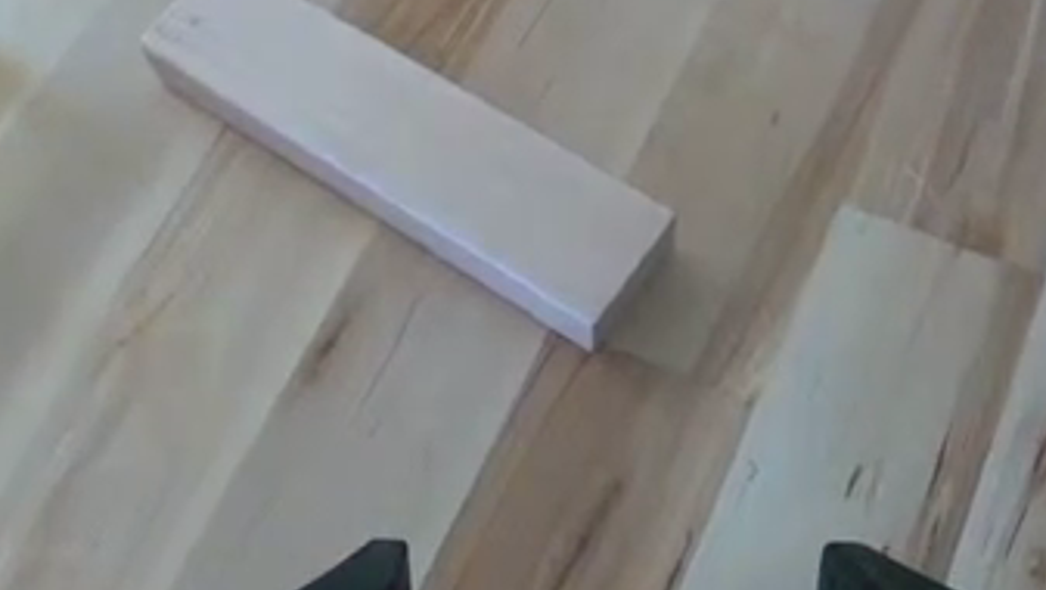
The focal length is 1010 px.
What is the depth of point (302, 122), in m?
0.21
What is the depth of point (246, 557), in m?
0.19
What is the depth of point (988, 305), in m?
0.20
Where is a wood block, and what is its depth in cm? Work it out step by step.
Pixel: (392, 135)
Endpoints: (368, 210), (443, 81)
Apparent size = √((443 − 368)² + (210 − 81)²) = 149 px
True size ≈ 3.2 cm
Distance from the camera = focal length × true size ÷ apparent size = 1010 × 3.2 ÷ 149 = 21.7 cm
